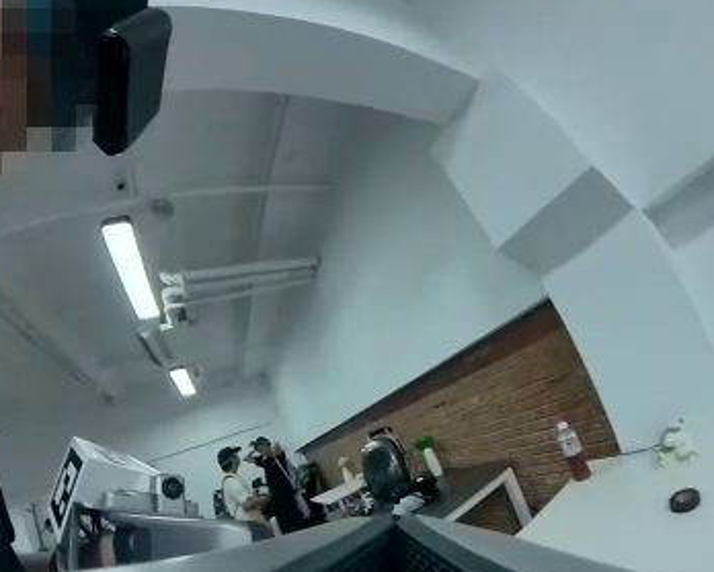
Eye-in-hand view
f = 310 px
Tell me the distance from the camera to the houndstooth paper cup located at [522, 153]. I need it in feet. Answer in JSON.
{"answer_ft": null}
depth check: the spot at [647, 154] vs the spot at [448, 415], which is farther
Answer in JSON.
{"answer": "spot at [448, 415]"}
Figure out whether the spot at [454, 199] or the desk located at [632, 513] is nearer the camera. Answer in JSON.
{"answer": "desk located at [632, 513]"}
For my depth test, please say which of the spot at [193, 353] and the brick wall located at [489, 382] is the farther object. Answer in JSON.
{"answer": "spot at [193, 353]"}
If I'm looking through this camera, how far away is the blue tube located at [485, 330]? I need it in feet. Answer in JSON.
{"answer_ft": null}
